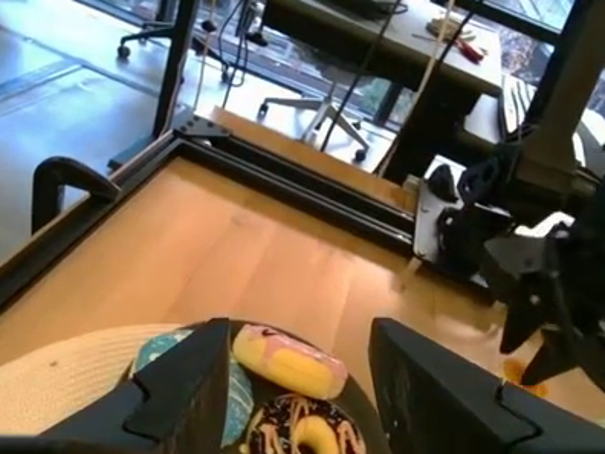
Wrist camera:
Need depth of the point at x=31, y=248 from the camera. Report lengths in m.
0.371 m.
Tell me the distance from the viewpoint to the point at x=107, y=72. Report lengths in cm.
271.7 cm.
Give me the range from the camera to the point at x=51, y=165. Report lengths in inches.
17.0 in.
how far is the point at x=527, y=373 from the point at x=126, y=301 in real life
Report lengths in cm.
35.7 cm.
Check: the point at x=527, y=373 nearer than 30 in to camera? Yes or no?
Yes.
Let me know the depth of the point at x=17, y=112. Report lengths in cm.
211.9 cm.
